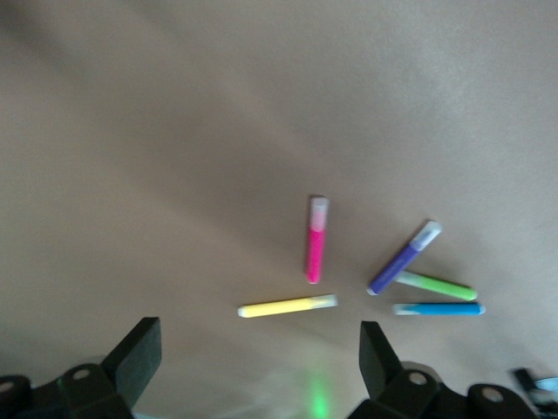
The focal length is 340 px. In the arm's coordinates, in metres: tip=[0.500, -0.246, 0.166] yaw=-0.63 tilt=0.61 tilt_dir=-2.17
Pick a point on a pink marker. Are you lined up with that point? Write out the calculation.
Pink marker: at (318, 204)
Spot straight below the gripper: (263, 157)
Gap right in the picture ≈ 0.052 m
Gap up in the picture ≈ -0.056 m
Picture right, in the arm's axes = (cos(yaw), sin(yaw)) = (cos(-0.63), sin(-0.63)) = (0.808, -0.589)
Picture up, in the arm's axes = (-sin(yaw), cos(yaw)) = (0.589, 0.808)
Move = gap right · picture right + gap up · picture up = 0.052 · (0.808, -0.589) + (-0.056) · (0.589, 0.808) = (0.009, -0.076) m
Goal = tip + move = (0.500, -0.246) + (0.009, -0.076) = (0.509, -0.322) m
Distance to move = √(0.009² + (-0.076)²) = 0.077 m
Lined up (within 0.02 m)? 0.077 ≥ 0.02, so no
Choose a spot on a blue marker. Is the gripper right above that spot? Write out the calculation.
Blue marker: at (427, 309)
Spot straight below the gripper: (263, 157)
Gap right in the picture ≈ 0.219 m
Gap up in the picture ≈ -0.263 m
Picture right, in the arm's axes = (cos(yaw), sin(yaw)) = (cos(-0.63), sin(-0.63)) = (0.808, -0.589)
Picture up, in the arm's axes = (-sin(yaw), cos(yaw)) = (0.589, 0.808)
Move = gap right · picture right + gap up · picture up = 0.219 · (0.808, -0.589) + (-0.263) · (0.589, 0.808) = (0.022, -0.341) m
Goal = tip + move = (0.500, -0.246) + (0.022, -0.341) = (0.522, -0.587) m
Distance to move = √(0.022² + (-0.341)²) = 0.342 m
Lined up (within 0.02 m)? 0.342 ≥ 0.02, so no
